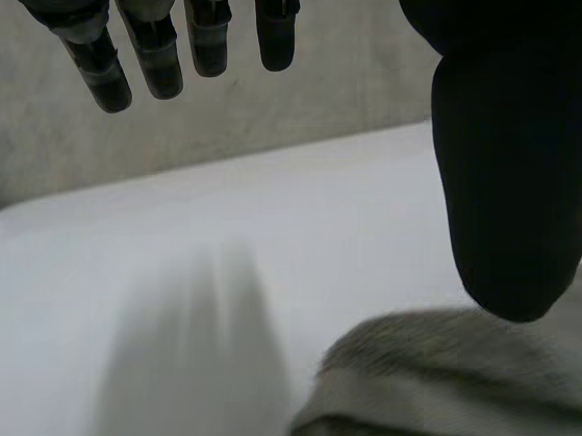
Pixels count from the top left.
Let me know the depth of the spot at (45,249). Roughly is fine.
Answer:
Around 18 inches
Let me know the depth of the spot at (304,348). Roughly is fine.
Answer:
Around 11 inches
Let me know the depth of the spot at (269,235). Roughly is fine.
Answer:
Around 16 inches
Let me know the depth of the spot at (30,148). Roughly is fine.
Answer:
Around 22 inches
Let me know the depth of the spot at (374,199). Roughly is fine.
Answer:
Around 17 inches
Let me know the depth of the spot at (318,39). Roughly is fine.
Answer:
Around 23 inches
